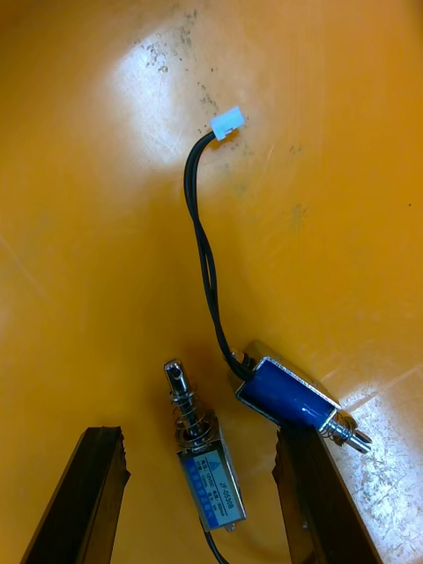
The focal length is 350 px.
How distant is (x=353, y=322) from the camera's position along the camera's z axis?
11.0 centimetres

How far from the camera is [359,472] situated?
122 millimetres

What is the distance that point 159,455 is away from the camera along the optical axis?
0.375ft

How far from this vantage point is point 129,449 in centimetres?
11.3

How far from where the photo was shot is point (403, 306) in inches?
4.34

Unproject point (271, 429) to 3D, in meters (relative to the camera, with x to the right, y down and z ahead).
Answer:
(0.023, 0.052, 0.115)

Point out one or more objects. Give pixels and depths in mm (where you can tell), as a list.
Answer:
- small white plug (227,122): 86 mm
- black cable (207,264)

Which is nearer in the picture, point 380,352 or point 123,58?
point 123,58

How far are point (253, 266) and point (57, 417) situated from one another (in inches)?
3.06

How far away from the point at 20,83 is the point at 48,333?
6.9cm

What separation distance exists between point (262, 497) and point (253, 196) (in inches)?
4.06

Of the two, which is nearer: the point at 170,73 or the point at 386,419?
the point at 170,73

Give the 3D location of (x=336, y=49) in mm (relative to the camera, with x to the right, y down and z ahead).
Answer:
(36, -61, 94)

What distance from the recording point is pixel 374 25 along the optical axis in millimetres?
93

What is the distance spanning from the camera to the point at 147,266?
0.101 m

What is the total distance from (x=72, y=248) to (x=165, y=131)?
0.042 metres

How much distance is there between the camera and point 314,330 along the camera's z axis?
110mm
